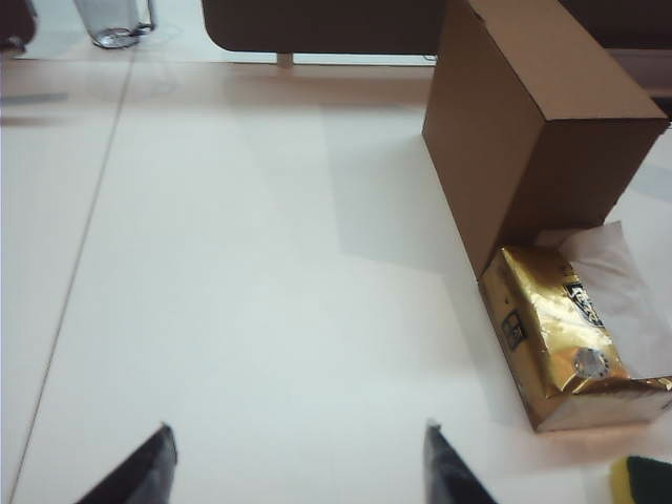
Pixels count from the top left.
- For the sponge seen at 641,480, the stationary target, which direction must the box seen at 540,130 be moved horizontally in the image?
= right
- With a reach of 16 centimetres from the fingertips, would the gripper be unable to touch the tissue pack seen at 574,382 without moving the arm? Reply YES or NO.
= YES
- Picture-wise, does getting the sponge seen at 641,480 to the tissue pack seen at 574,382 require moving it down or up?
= up
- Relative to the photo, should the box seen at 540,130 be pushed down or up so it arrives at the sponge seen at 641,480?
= down
